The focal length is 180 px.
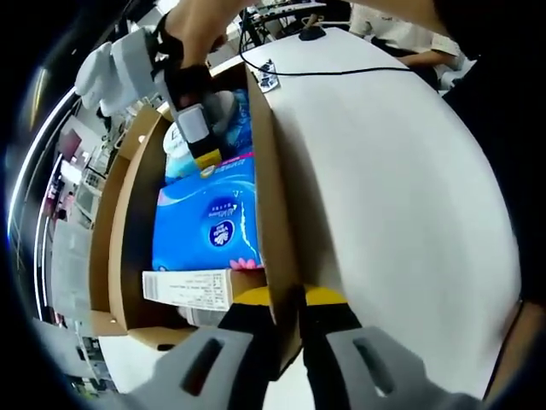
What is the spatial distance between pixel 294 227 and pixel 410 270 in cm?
11.8

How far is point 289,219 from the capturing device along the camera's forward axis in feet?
0.547

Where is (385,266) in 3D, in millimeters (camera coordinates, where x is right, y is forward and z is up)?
(87, 131, -52)

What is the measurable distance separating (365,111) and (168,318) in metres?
0.347

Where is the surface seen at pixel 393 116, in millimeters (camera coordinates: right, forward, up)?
(142, 179, 117)

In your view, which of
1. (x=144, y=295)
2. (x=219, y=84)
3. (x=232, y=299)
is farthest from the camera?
(x=219, y=84)

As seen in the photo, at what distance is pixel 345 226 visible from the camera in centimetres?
15.6

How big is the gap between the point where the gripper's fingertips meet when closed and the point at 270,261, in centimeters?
3.9

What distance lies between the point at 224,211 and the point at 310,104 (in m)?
0.200

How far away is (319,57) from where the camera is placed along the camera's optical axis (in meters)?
0.288

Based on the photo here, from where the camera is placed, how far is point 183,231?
0.133 meters

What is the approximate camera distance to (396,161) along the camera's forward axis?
0.526 feet

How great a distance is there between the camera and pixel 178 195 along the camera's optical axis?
0.152 meters

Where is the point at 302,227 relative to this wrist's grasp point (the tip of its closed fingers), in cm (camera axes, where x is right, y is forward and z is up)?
(2.0, 4.4, 3.1)

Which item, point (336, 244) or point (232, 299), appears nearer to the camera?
point (232, 299)

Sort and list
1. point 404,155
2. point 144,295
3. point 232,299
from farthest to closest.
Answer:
1. point 404,155
2. point 144,295
3. point 232,299

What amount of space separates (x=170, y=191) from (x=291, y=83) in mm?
267

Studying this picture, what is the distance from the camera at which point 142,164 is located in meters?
0.161

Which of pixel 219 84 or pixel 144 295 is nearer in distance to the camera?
pixel 144 295

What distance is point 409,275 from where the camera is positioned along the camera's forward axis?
0.120 m

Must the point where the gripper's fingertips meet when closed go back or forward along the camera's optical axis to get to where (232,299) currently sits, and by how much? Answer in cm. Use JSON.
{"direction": "back", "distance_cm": 2.7}

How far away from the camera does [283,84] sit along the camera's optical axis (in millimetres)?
274

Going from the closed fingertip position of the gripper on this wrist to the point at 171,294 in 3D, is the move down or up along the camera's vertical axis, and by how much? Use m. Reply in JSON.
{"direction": "down", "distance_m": 0.020}

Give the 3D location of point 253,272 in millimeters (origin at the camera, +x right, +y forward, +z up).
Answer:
(-22, 122, -47)

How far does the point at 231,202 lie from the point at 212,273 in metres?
0.052

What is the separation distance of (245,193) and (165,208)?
0.313 feet
